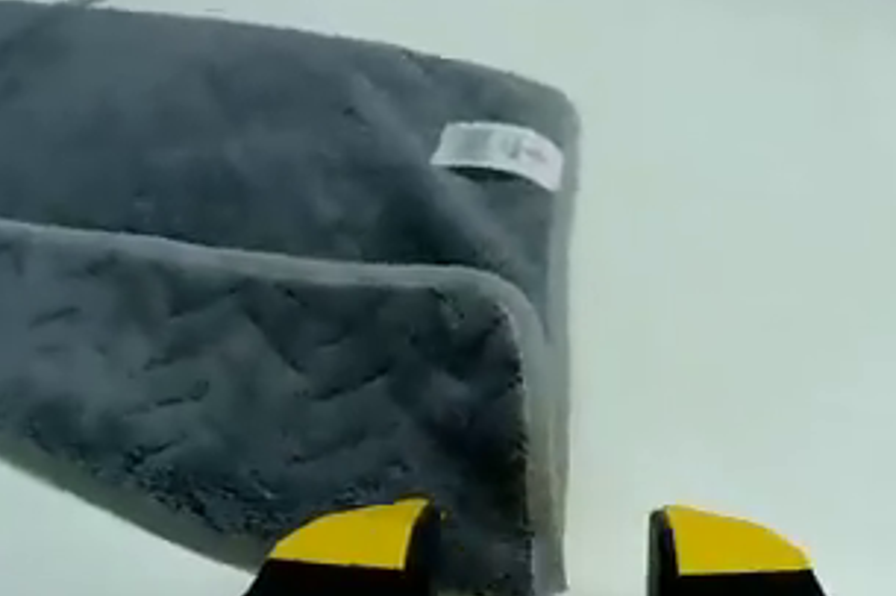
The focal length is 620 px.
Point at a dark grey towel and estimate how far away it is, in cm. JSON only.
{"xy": [157, 251], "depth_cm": 17.1}
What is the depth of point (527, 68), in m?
0.333
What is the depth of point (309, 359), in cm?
15.9
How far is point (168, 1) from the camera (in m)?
0.351
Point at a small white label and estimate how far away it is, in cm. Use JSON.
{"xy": [503, 148], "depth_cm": 25.3}
